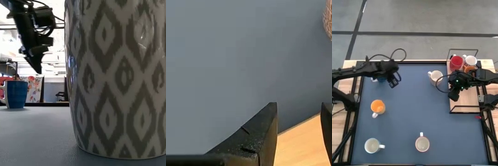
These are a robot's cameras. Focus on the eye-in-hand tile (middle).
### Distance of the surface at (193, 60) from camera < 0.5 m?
yes

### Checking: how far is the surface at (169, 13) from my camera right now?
Depth: 321 mm.

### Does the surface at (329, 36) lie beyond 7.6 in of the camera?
yes

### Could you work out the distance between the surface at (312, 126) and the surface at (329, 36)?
~125 mm

